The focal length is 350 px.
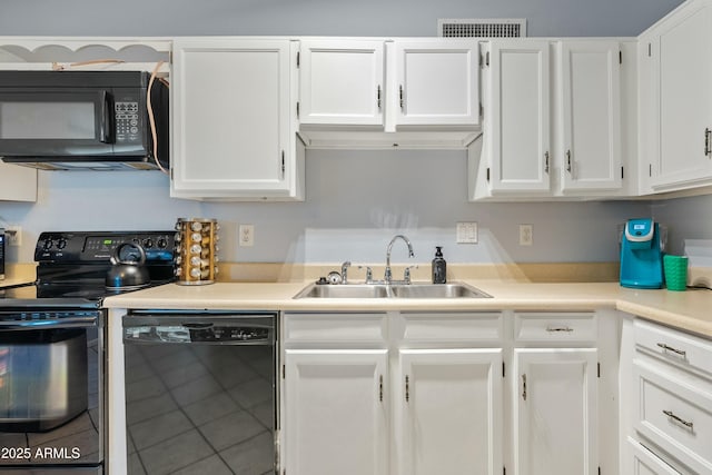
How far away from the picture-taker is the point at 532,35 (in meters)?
1.98

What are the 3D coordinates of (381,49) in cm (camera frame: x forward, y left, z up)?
(161, -11, 86)

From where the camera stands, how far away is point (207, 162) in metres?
1.64

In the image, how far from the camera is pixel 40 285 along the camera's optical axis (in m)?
1.78

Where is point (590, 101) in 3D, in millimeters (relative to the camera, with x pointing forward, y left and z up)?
(1641, -1094, 634)

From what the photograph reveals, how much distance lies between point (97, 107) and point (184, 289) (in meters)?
0.91

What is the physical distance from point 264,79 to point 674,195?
6.87 feet

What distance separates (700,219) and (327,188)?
1.83 metres

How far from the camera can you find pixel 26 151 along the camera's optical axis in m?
1.60

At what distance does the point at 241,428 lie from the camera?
4.50 ft

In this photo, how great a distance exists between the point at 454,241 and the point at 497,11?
4.35 feet

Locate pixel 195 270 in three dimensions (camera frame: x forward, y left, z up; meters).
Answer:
(1.76, 0.80, -0.17)

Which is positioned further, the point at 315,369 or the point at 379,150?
the point at 379,150

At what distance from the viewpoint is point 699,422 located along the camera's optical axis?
41.5 inches

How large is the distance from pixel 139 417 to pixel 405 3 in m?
2.40

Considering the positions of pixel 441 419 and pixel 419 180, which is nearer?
pixel 441 419

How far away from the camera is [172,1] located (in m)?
2.03

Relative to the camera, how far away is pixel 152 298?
1.39m

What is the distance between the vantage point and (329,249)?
1979mm

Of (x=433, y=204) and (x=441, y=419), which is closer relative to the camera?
(x=441, y=419)

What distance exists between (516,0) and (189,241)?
2.23 metres
